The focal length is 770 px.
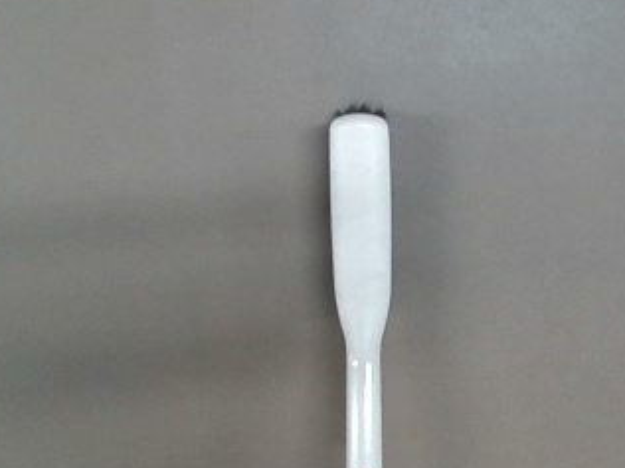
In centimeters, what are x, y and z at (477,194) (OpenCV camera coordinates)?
(11.7, -2.8, 53.5)

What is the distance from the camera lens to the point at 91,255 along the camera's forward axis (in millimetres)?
563

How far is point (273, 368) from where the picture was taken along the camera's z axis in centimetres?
57.0

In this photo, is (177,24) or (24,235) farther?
(24,235)

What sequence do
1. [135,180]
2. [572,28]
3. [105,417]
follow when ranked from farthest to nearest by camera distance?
[105,417], [135,180], [572,28]

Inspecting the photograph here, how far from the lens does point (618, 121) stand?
0.518m

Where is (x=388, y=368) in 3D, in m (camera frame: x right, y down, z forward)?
(0.057, 0.100, 0.564)

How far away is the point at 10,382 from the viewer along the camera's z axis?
585mm

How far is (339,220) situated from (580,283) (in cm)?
18.5

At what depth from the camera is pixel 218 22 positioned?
52.6 centimetres

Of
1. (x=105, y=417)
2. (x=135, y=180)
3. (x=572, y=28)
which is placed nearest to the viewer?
(x=572, y=28)

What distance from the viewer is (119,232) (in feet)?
1.831

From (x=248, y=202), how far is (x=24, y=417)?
0.238 metres

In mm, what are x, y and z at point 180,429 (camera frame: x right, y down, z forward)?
(-98, 148, 584)

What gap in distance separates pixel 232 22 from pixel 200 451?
0.314 meters

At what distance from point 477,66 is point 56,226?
315mm

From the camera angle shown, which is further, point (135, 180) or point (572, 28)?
point (135, 180)

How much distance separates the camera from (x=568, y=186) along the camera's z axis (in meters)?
0.529

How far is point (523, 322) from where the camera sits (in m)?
0.550

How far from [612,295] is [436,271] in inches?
5.17

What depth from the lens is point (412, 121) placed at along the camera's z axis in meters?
0.529

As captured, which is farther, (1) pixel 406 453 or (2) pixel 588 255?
(1) pixel 406 453

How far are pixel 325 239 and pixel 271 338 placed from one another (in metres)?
0.084
